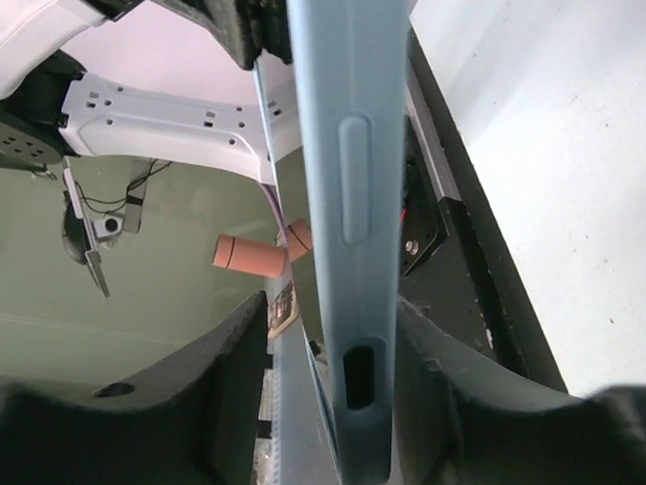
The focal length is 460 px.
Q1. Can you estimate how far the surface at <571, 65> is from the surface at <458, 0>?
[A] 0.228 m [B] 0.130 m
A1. A

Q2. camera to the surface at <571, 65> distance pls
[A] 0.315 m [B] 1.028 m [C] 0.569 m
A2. A

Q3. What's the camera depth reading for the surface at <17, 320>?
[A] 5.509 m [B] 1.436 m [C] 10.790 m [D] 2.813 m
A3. B

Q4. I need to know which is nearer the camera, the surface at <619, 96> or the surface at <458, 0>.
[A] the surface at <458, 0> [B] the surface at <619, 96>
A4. B

